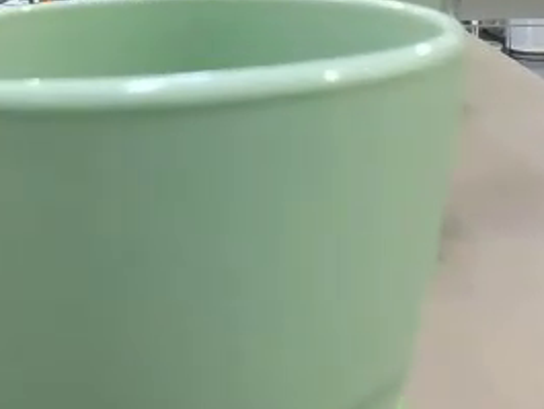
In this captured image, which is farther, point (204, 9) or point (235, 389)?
point (204, 9)

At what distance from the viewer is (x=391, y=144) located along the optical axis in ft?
0.224

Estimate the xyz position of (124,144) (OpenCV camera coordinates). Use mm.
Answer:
(-12, -5, 57)

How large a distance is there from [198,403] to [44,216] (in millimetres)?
24

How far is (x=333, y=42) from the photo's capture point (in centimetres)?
11.2

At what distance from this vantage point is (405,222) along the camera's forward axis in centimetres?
7.5

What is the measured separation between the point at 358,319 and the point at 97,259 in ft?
0.093

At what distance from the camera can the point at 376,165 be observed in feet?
0.222

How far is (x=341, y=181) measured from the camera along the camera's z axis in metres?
0.066

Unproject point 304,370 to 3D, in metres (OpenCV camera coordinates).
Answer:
(0.004, 0.017, 0.073)

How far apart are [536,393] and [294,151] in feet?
0.821

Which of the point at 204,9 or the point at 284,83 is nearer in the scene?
the point at 284,83

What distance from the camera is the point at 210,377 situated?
69 millimetres

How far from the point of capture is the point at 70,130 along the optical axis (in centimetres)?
5.6

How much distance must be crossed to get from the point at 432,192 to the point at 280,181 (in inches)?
0.89

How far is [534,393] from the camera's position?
27.4 centimetres

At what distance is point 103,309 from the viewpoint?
0.209 feet

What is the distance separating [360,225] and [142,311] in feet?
0.072

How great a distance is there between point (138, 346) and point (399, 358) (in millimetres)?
35

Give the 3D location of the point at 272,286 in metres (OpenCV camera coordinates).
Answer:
(0.000, 0.007, 0.067)
